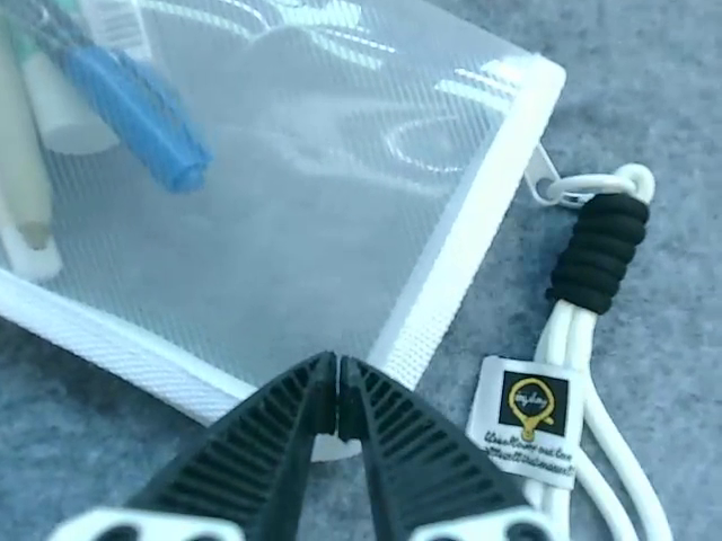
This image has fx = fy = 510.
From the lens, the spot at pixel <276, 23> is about 160 mm away.
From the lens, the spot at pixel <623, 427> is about 148 mm away.
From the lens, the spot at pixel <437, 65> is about 165 mm away.
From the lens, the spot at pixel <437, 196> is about 159 mm away.
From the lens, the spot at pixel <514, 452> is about 140 mm away.
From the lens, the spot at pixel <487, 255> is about 156 mm away.
